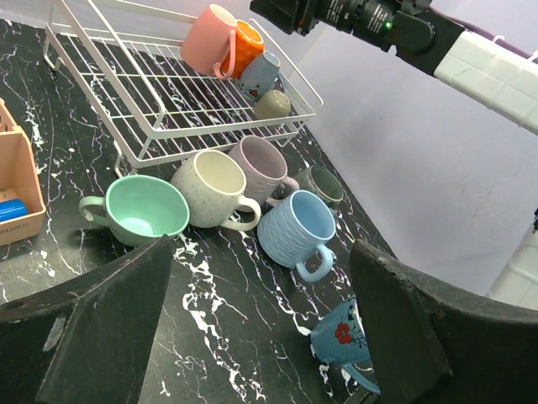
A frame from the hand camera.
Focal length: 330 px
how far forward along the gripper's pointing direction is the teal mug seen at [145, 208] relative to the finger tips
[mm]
about 179mm
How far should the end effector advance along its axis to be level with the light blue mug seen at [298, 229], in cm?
about 19.6cm
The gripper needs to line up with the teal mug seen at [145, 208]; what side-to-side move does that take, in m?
left: 0.148m
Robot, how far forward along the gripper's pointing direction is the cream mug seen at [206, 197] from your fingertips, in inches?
about 7.5in
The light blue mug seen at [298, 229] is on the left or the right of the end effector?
right
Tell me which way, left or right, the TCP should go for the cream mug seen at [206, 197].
left
